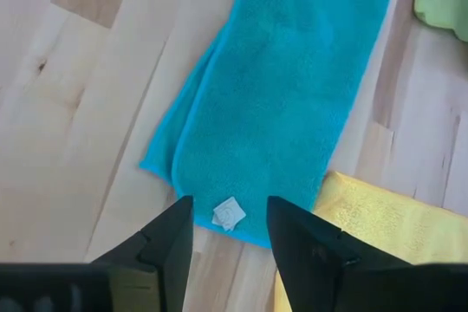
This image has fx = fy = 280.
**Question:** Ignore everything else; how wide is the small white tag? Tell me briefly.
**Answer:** Approximately 0.025 meters.

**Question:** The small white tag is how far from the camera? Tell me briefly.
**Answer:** Somewhere near 0.234 meters.

